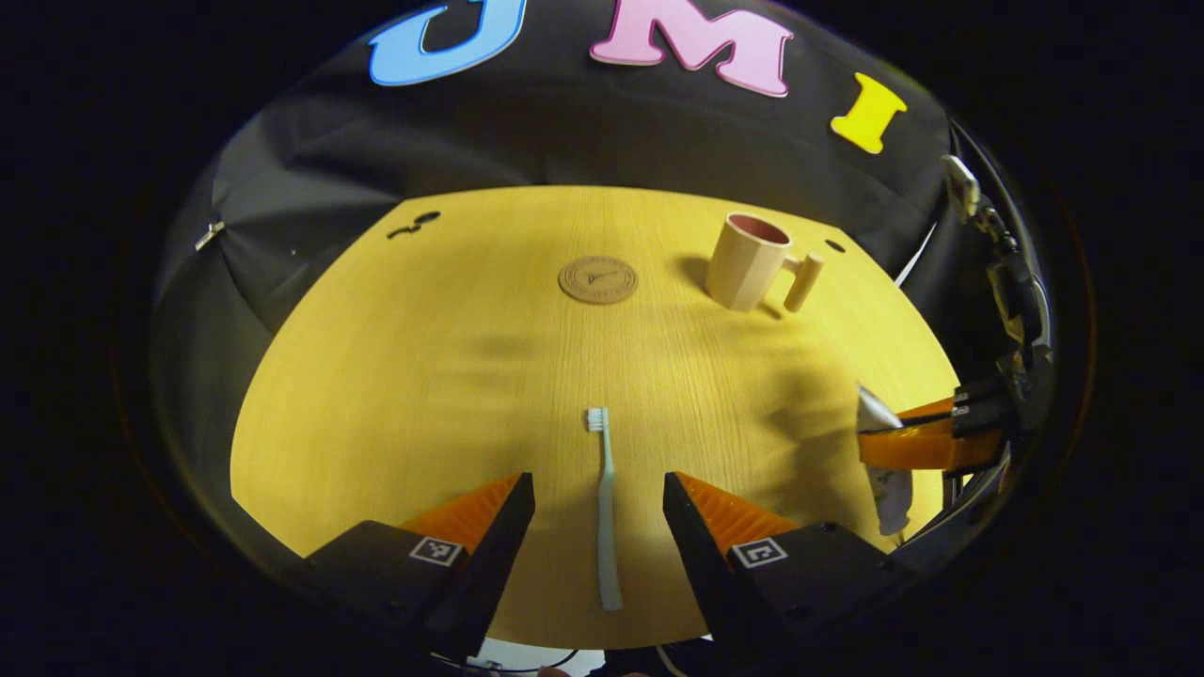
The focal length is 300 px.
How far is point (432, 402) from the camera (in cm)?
22.2
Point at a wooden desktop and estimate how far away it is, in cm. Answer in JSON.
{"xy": [423, 376], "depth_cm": 23.9}
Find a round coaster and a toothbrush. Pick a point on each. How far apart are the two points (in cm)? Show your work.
Round coaster: pixel (598, 279), depth ~ 34.5 cm
Toothbrush: pixel (605, 508), depth ~ 17.5 cm
Difference in the image plane ~ 21.2 cm
Depth difference = 34.5 - 17.5 = 17.0 cm
Distance = sqrt(difference in the image plane**2 + depth difference**2) = sqrt(21.2**2 + 17.0**2) = 27.2 cm
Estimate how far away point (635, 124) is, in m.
0.396
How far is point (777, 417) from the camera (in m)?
0.229
